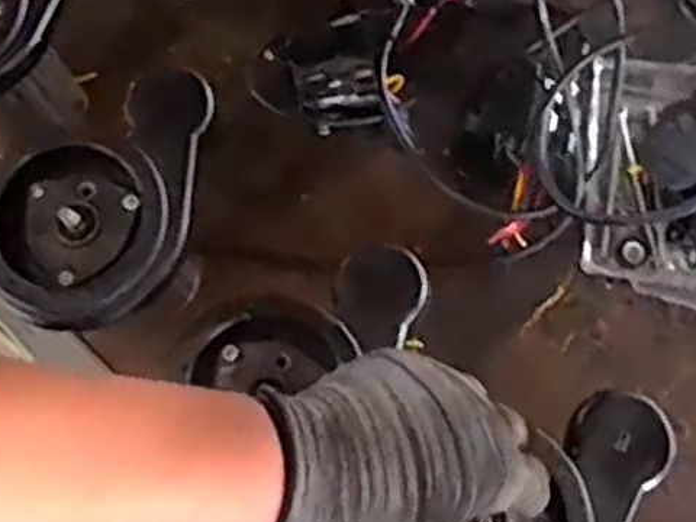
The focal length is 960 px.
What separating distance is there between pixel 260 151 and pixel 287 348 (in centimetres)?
25.4

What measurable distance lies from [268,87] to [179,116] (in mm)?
169

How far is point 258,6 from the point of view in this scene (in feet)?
2.585

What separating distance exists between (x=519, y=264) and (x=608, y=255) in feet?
0.221

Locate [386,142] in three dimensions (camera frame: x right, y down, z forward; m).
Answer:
(0.031, -0.096, 0.756)

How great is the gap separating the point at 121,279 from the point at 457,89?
1.120 ft

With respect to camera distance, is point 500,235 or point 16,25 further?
point 500,235

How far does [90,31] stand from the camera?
792 millimetres

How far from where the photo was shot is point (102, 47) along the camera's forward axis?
789mm

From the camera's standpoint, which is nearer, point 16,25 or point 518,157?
point 16,25

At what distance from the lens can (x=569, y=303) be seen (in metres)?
0.732

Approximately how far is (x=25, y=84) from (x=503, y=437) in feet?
1.591

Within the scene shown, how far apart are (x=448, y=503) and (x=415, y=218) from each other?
0.350 meters

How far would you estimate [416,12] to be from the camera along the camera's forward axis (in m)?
0.724

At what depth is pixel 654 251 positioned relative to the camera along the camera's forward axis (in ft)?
2.365

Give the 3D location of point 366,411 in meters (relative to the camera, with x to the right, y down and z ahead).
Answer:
(0.009, 0.065, 0.433)

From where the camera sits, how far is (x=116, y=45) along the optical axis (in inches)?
31.06

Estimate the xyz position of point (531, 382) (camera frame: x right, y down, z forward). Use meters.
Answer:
(0.137, 0.087, 0.717)

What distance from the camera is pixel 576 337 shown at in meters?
0.726

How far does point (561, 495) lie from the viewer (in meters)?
0.522
